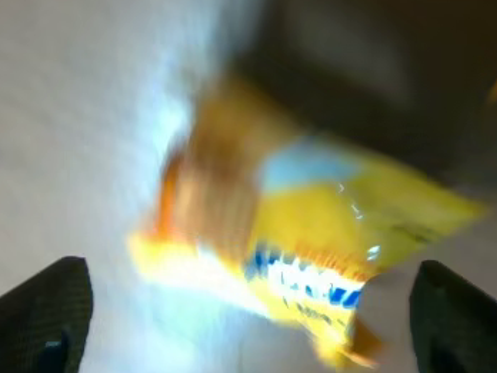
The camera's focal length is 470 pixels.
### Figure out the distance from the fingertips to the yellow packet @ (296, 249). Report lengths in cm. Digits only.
2

